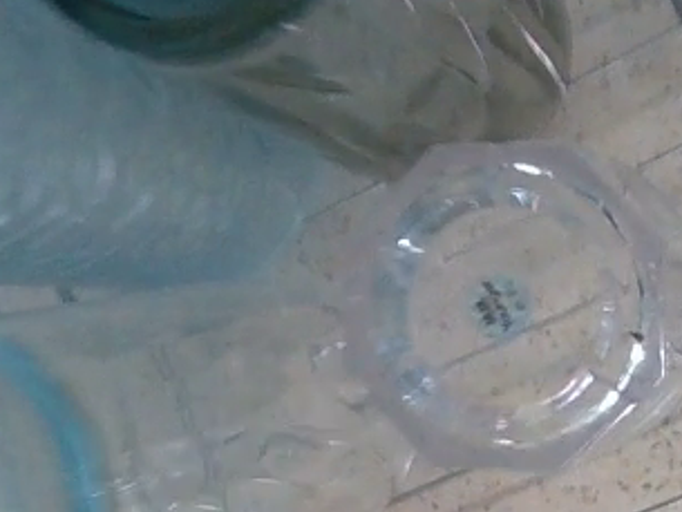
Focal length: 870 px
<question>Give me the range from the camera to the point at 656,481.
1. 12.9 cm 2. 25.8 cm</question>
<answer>2. 25.8 cm</answer>
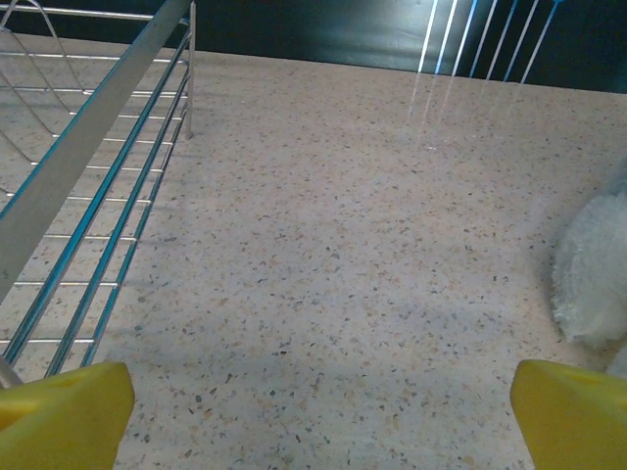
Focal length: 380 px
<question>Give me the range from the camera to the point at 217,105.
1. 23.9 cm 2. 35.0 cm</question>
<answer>2. 35.0 cm</answer>
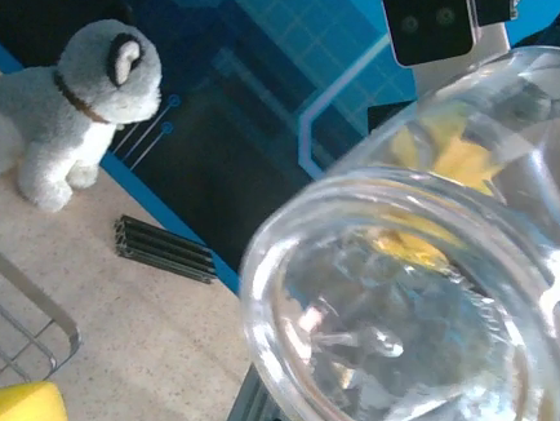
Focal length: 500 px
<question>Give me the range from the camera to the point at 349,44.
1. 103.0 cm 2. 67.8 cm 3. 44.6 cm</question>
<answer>2. 67.8 cm</answer>
